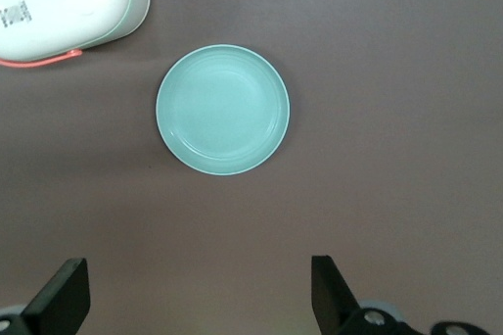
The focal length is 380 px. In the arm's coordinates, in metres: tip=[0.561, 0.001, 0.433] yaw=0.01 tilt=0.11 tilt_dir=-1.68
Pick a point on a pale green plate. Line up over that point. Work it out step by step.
Pale green plate: at (221, 105)
Going straight down, the gripper lands at: (225, 90)
Offset right in the image ≈ -0.006 m
Offset up in the image ≈ -0.022 m
Image right, in the arm's axes = (cos(yaw), sin(yaw)) = (cos(0.01), sin(0.01)) = (1.000, 0.010)
Image up, in the arm's axes = (-sin(yaw), cos(yaw)) = (-0.010, 1.000)
Move = offset right · image right + offset up · image up = -0.006 · (1.000, 0.010) + (-0.022) · (-0.010, 1.000) = (-0.006, -0.022) m
Goal = tip + move = (0.561, 0.001) + (-0.006, -0.022) = (0.555, -0.021) m
Distance to move = √((-0.006)² + (-0.022)²) = 0.023 m
Lined up before the move (within 0.02 m)? 0.023 ≥ 0.02, so no
